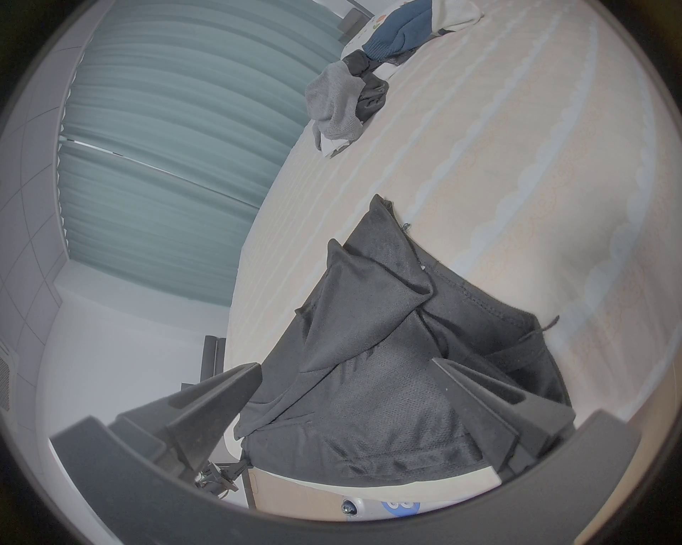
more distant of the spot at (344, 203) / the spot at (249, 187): The spot at (249, 187)
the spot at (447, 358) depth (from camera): 99mm
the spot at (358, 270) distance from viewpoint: 184mm
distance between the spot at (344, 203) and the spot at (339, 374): 231mm
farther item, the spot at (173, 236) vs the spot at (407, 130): The spot at (173, 236)
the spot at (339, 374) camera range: 170mm
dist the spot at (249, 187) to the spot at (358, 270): 1607mm
